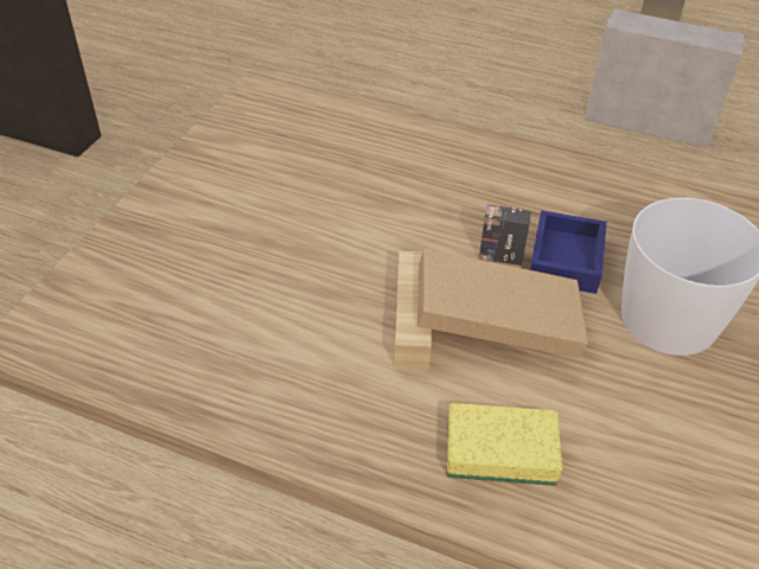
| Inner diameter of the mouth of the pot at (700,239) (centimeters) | 11.8 |
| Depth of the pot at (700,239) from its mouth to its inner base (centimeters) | 10.1 |
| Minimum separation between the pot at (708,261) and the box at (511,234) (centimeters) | 10.2 |
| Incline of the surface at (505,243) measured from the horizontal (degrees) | 90 |
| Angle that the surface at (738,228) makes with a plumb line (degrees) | 3 |
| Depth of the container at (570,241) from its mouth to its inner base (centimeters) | 2.0 |
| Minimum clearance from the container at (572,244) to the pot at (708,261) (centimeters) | 2.3 |
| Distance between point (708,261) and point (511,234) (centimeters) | 19.7 |
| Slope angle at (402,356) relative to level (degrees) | 90 |
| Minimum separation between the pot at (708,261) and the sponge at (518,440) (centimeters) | 13.9 |
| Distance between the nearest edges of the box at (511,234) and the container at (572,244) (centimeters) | 0.9 |
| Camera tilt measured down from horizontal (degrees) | 45 |
